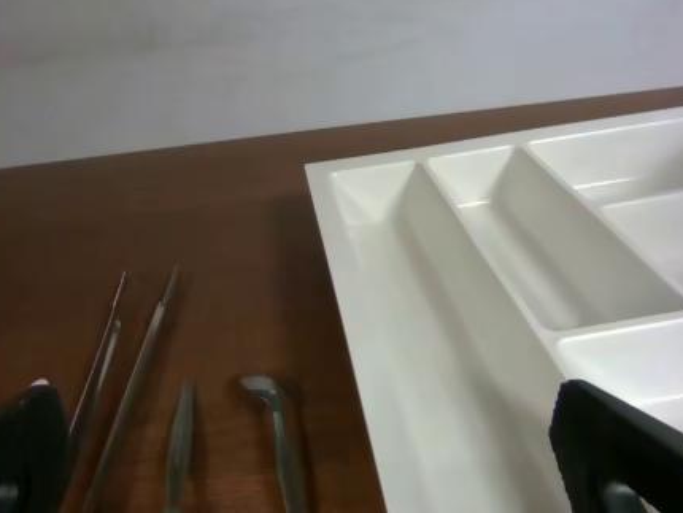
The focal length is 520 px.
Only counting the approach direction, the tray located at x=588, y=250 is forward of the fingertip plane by 9 inches.
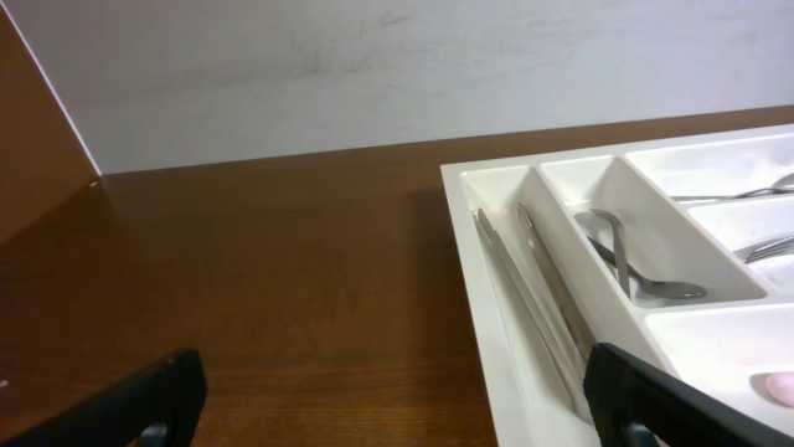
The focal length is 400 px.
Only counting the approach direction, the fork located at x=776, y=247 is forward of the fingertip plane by 8 inches.
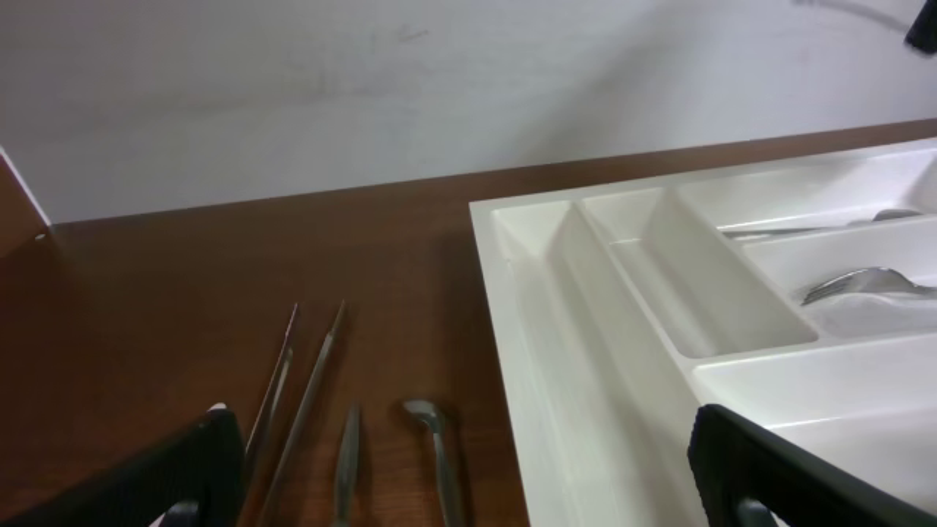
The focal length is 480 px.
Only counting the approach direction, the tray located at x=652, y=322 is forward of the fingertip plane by 6 inches.
